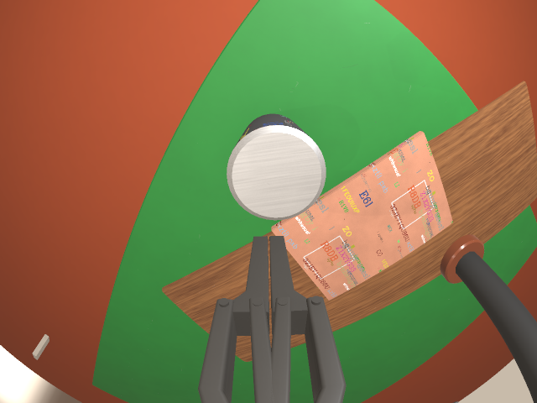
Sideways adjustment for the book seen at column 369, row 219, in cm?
Right: 12.8 centimetres
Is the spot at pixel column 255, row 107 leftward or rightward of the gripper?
Left
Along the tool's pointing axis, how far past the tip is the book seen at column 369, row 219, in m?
0.126 metres
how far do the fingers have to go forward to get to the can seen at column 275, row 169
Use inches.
0.6 inches
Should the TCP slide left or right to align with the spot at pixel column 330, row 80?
Right
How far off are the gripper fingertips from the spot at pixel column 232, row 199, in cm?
14.4 centimetres
